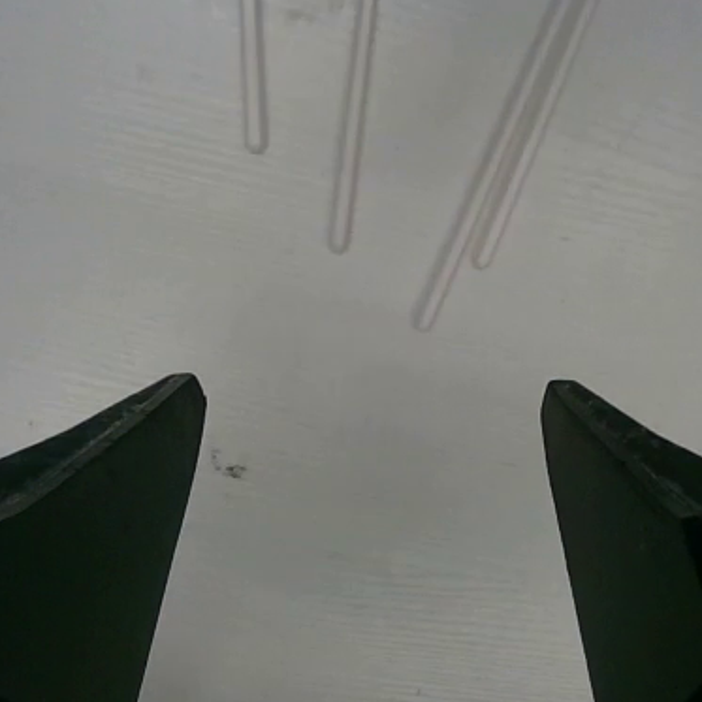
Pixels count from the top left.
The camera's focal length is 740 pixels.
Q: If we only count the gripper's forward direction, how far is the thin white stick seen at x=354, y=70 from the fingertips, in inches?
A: The thin white stick seen at x=354, y=70 is 6.5 in ahead.
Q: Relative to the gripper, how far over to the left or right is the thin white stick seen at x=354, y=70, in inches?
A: Close to 0.5 in to the left.
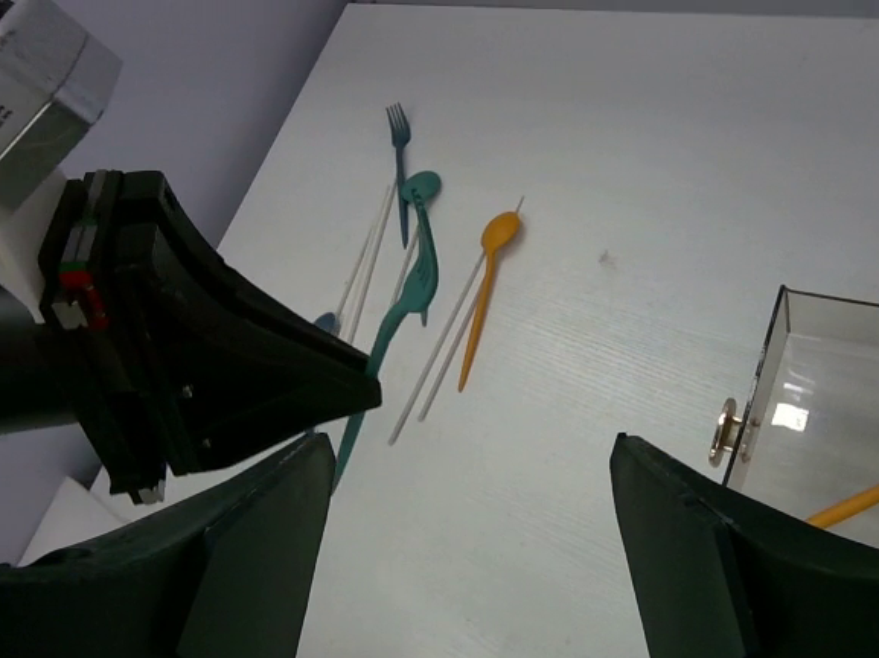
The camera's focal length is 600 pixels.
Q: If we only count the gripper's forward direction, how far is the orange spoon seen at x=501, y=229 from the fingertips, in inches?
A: The orange spoon seen at x=501, y=229 is 14.9 in ahead.
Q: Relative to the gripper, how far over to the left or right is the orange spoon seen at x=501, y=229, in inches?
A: Close to 1.1 in to the right.
